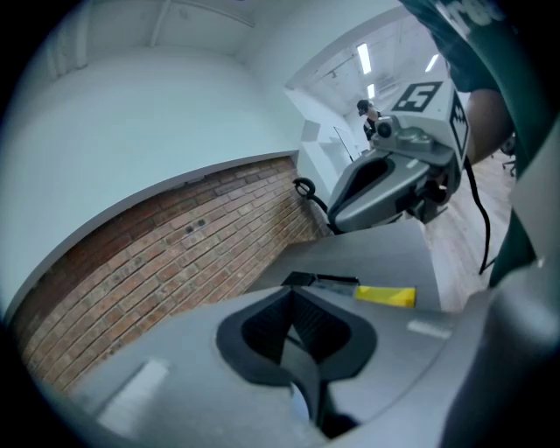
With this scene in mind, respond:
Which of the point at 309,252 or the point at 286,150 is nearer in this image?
the point at 309,252

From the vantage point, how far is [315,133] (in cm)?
134.9

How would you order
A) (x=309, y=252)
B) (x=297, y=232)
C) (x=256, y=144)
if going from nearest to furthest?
(x=309, y=252) → (x=256, y=144) → (x=297, y=232)

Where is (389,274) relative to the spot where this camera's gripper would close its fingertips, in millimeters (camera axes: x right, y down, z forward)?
(328, 115, 233)

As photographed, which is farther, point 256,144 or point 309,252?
point 256,144

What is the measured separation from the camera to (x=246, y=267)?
2.439 feet

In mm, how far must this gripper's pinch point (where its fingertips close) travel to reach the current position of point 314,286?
299

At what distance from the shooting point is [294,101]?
1043mm

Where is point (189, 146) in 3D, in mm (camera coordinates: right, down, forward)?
(-517, -409, 560)

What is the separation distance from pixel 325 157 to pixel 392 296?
1.666 meters

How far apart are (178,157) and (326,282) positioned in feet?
2.770

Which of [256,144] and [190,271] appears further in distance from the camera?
[256,144]

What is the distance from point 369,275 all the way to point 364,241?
8.41 inches

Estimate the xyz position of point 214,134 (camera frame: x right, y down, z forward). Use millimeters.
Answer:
(-441, -551, 676)

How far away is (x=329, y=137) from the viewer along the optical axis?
75.99 inches

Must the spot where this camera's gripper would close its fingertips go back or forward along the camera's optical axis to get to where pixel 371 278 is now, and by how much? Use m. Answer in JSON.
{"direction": "forward", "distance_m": 0.266}

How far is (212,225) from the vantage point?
2.204ft

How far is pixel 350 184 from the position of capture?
0.139 metres

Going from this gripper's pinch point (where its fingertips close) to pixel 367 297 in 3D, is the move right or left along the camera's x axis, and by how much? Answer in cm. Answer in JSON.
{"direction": "right", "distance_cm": 20.5}

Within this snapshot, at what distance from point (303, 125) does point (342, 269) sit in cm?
131.2

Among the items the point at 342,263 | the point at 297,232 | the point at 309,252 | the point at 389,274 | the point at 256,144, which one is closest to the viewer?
the point at 389,274

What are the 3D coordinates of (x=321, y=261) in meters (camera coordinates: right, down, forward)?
(0.176, 0.191, 0.615)

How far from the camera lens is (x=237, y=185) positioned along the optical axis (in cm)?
83.7

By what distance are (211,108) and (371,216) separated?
117.0cm

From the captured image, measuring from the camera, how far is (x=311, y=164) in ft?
4.300

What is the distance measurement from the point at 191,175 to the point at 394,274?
37.95 inches

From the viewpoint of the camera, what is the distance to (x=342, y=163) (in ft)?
7.265
